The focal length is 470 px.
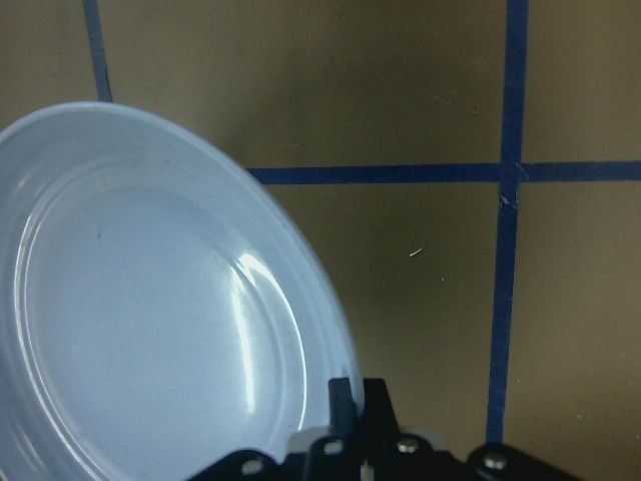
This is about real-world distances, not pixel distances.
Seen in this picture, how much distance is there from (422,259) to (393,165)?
0.06 metres

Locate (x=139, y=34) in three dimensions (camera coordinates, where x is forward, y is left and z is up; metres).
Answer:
(0.274, 0.108, 0.121)

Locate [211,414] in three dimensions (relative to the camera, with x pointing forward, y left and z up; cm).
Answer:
(19.5, 4.6, -7.3)

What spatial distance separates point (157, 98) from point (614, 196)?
0.26 m

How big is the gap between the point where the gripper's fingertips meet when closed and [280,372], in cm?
3.9

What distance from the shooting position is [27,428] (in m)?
0.21

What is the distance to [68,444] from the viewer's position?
8.22 inches

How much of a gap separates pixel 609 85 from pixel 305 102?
0.498ft

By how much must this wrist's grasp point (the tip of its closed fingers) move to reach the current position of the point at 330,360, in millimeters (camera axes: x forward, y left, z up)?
(18, 9, 12)

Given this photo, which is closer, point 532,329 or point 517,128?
point 517,128

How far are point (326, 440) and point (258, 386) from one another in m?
0.08

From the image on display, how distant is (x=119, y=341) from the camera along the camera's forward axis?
0.648 feet

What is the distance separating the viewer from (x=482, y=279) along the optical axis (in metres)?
0.26

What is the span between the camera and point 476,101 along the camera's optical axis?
9.40 inches

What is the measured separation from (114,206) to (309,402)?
10.9 centimetres

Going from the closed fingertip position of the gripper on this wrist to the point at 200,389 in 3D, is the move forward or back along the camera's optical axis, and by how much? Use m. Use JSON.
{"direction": "forward", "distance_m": 0.034}

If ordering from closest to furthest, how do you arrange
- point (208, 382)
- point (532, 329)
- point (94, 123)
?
point (94, 123) < point (208, 382) < point (532, 329)

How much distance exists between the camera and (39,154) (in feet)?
0.58

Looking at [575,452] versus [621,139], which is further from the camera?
[575,452]

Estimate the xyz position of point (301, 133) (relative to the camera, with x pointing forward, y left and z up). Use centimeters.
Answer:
(26.5, 1.2, 6.1)

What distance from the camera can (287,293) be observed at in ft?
0.59

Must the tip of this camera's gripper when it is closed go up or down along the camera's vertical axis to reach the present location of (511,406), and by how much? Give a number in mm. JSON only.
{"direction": "down", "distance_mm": 41}

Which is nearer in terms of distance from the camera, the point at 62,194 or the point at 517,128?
the point at 62,194

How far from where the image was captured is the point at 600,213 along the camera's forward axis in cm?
23.8

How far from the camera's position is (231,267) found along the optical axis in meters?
0.18

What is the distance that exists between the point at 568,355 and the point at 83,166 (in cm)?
26.1

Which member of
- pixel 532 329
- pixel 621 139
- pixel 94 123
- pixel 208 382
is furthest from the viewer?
pixel 532 329
